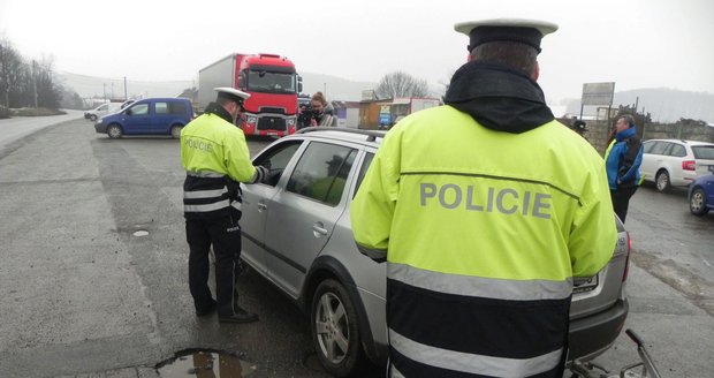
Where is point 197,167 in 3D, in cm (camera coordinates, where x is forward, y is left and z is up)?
(399, 125, 17)

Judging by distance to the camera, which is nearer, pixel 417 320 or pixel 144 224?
pixel 417 320

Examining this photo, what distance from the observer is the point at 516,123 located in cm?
152

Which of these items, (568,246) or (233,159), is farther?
(233,159)

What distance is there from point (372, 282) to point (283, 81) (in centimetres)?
1846

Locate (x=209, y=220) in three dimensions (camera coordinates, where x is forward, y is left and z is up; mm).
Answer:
(4039, 1177, -252)

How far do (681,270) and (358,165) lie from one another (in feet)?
16.9

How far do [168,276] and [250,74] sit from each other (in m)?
15.9

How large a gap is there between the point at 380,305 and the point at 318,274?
0.74 m

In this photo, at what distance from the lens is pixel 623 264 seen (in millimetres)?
3295

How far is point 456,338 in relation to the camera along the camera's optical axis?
61.6 inches

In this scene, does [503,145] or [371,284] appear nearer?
[503,145]

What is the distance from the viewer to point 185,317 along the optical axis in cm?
428

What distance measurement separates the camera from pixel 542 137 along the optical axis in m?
1.56

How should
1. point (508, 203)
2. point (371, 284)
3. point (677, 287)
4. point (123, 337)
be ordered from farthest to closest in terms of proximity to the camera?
1. point (677, 287)
2. point (123, 337)
3. point (371, 284)
4. point (508, 203)

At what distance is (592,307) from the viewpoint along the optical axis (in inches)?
123

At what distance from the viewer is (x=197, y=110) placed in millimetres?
35875

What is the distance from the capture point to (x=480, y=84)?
1567mm

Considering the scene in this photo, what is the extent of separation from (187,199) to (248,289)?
1.27 metres

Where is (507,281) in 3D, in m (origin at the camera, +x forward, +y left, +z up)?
(1.52, -0.45, -0.28)

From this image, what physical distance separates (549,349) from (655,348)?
316 centimetres

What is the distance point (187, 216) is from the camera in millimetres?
4152

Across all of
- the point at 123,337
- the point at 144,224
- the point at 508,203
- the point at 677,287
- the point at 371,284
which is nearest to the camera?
the point at 508,203
